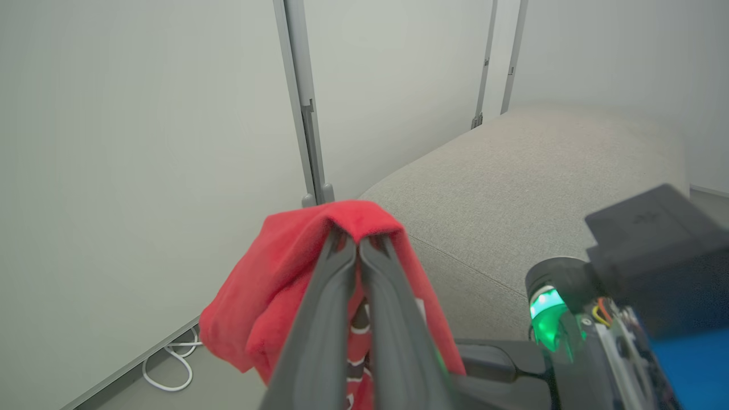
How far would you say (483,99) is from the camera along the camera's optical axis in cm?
150.1

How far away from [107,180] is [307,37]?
0.506m

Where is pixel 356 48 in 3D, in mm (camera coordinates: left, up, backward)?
(25, 414, -771)

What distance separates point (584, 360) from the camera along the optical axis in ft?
0.389

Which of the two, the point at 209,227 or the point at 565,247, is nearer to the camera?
the point at 565,247

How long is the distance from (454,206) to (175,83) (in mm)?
558

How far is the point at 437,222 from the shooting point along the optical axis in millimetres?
489

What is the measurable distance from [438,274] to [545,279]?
29.6 cm

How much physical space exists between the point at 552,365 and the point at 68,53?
2.120 ft

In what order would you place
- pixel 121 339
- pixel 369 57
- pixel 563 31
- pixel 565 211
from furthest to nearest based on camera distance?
pixel 563 31
pixel 369 57
pixel 121 339
pixel 565 211

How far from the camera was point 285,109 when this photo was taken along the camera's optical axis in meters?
0.676

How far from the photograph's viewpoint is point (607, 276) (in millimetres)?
74

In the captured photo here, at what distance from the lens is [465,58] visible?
4.008 feet

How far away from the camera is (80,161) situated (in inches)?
16.78

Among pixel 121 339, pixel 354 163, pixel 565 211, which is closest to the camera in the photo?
pixel 565 211

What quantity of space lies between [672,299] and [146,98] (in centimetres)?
64.0

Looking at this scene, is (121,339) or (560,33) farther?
(560,33)

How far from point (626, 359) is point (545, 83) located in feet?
4.779

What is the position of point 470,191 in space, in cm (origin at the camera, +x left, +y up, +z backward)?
(-20.5, 1.0, -54.1)

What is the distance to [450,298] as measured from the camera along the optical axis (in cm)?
43.5

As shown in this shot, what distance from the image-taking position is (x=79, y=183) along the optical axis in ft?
1.421

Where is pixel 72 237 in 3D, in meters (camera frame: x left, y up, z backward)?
(0.498, -0.069, -0.445)

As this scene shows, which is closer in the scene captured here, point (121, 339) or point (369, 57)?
point (121, 339)
